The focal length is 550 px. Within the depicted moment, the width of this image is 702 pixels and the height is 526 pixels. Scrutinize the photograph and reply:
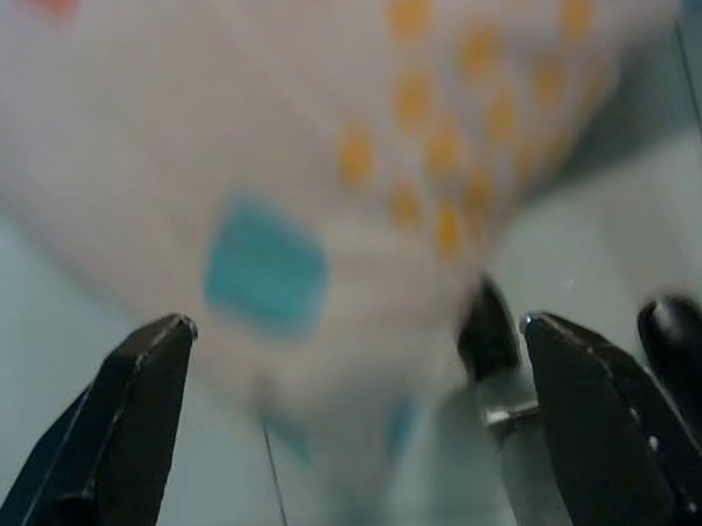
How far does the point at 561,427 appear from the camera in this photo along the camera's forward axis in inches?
4.00

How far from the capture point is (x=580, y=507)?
0.302 feet

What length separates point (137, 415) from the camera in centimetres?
8.2

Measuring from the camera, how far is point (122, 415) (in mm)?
76

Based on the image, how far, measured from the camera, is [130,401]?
7.9cm

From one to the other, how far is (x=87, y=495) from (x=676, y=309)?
1.855ft

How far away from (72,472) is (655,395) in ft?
0.27

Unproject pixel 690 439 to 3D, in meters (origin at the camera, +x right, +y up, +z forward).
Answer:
(0.045, -0.024, 0.075)

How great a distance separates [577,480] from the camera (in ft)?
0.31

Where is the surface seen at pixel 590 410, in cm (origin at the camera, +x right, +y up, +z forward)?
(3.8, -2.4, 9.0)

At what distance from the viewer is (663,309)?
1.724 feet

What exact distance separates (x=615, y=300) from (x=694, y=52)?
0.26 meters

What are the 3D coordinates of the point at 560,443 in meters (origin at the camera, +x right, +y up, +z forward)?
(0.038, -0.033, 0.101)

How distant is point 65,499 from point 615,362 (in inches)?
3.18

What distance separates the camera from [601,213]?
60.4cm

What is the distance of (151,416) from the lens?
8.8 cm

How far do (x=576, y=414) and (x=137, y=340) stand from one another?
7.7cm
